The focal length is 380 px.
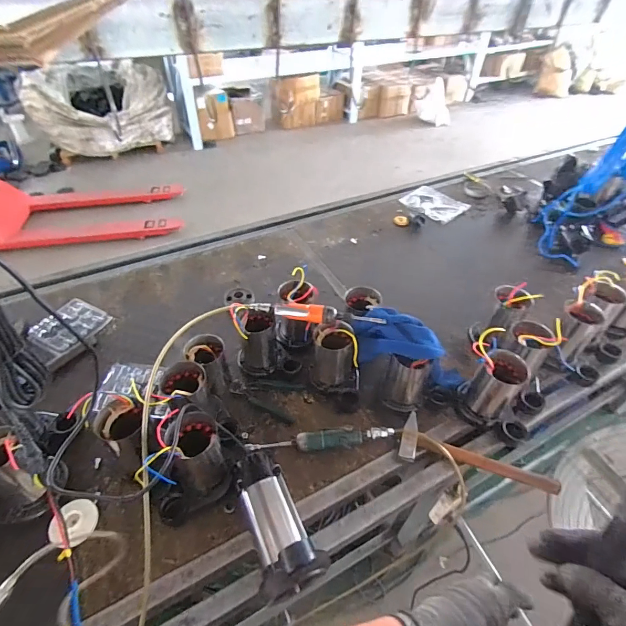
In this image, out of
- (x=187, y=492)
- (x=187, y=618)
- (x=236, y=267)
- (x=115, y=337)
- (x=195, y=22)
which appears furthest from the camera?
(x=236, y=267)

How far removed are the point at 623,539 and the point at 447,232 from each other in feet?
4.150

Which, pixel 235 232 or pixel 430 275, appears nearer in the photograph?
pixel 430 275

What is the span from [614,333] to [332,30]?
3.548 ft

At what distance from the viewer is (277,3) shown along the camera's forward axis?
0.456 meters

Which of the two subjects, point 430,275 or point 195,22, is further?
point 430,275

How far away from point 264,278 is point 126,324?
0.436 metres

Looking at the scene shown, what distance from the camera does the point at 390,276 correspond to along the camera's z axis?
4.270 feet

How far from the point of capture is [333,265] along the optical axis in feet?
4.259

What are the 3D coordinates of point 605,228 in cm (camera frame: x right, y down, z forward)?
(110.6, -31.8, 143.9)

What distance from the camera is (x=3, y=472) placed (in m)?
0.667

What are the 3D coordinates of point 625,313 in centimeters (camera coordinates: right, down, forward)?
(84.4, 0.2, 102.8)

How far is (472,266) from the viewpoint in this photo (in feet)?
4.395

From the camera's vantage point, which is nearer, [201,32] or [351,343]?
[201,32]

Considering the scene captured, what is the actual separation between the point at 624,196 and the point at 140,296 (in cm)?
178.2

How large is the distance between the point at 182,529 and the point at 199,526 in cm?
3.2

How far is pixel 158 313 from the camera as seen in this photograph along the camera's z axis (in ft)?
3.720

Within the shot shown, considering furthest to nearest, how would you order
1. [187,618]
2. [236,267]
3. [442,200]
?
[442,200], [236,267], [187,618]

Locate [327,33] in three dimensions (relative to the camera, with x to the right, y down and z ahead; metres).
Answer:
(0.019, -0.374, 0.511)

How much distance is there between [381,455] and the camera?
840 millimetres

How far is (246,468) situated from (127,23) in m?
0.684

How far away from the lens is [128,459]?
0.799 m

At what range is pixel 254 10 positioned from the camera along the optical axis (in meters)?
0.454
